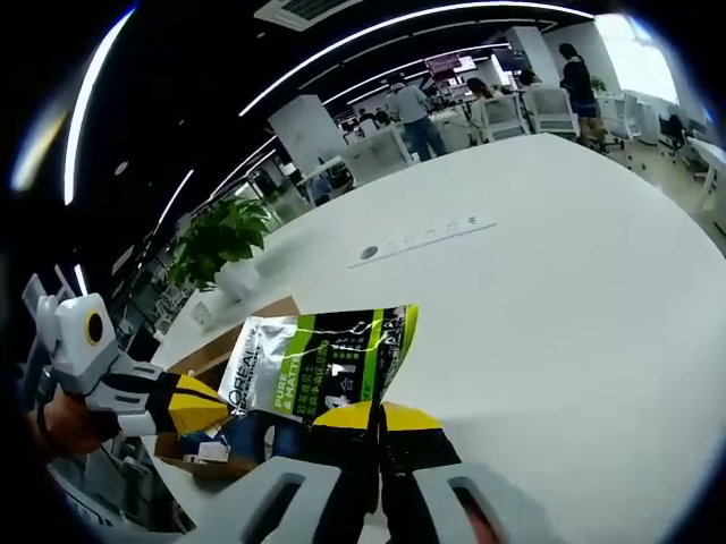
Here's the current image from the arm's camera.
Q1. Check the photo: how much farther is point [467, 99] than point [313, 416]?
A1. Around 1998 mm deeper.

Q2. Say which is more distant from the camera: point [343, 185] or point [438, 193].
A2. Point [343, 185] is farther.

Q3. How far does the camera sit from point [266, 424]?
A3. Roughly 133 mm.

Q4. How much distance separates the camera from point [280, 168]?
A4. 4828 mm.

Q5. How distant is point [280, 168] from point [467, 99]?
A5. That's roughly 4378 mm.

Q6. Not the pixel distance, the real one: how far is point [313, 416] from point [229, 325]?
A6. My estimate is 602 mm.

